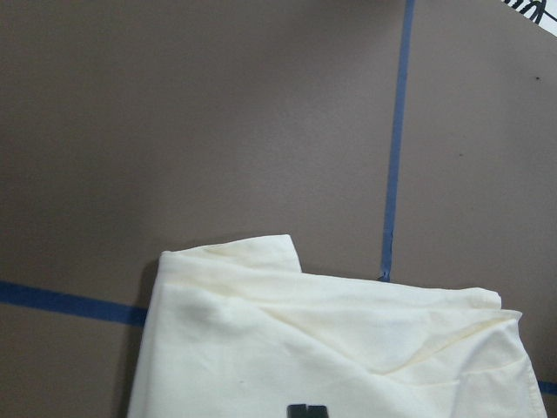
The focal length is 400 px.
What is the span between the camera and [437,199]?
1.133 feet

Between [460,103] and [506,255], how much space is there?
0.149 meters

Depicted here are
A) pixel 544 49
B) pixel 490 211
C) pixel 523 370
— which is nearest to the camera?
pixel 523 370

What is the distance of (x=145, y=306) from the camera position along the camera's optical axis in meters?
0.228

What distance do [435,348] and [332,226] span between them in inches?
4.59

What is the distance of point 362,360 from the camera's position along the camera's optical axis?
0.264 metres

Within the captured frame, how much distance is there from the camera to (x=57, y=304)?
0.208 meters

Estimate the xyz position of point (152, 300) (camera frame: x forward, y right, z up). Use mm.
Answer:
(222, -69, -49)

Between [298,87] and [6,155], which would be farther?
[298,87]

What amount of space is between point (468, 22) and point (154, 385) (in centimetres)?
44.4

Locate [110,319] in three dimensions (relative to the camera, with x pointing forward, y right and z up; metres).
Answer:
(0.217, -0.090, -0.058)

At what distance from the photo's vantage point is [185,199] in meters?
0.251

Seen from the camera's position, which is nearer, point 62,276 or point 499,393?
point 62,276

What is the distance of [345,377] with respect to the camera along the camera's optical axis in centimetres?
25.2

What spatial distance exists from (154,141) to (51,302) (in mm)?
107

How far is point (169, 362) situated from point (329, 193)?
15.8 centimetres

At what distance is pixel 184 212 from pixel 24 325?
10.1 cm

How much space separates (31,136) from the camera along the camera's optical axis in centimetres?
22.0

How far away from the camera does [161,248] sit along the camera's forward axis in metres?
0.238

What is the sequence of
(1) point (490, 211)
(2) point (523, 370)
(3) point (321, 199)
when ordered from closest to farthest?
(3) point (321, 199) → (2) point (523, 370) → (1) point (490, 211)

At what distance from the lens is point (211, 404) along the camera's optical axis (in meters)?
0.218

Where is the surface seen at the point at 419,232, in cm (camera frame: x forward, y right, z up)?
(32.8, 11.4, -1.7)
